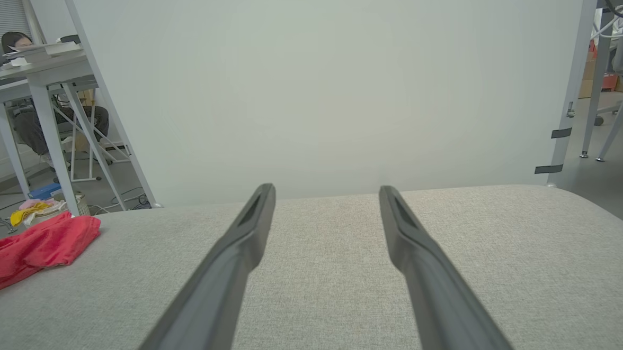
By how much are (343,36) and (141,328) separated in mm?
623

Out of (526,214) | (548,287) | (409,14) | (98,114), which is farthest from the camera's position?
(98,114)

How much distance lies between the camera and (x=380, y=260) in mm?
319

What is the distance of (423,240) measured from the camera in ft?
0.258

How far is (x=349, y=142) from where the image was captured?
68.8 cm

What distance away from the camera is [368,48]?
1.914 ft

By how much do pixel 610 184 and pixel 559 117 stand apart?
2.992ft

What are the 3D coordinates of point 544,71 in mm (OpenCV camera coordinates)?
(518, -231, 543)

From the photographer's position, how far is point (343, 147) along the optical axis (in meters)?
0.696

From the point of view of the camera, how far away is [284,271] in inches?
12.83

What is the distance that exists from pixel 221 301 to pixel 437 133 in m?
0.680

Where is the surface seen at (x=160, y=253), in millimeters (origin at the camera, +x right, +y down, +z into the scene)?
(-229, 120, 401)

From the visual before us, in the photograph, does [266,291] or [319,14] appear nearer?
[266,291]

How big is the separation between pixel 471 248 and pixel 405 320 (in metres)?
0.136

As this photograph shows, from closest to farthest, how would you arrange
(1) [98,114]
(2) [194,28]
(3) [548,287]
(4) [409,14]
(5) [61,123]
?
(3) [548,287]
(4) [409,14]
(2) [194,28]
(5) [61,123]
(1) [98,114]

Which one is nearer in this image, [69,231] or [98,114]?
[69,231]

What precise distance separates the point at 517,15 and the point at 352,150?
46.0 centimetres

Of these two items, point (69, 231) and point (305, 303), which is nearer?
point (305, 303)

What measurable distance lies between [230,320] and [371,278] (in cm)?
25.8

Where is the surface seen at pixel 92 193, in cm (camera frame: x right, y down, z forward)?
(-156.8, 13.5, 186.7)

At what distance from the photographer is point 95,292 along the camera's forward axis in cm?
34.4

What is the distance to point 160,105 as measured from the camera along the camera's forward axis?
2.407 feet

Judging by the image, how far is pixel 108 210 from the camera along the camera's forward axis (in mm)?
1539
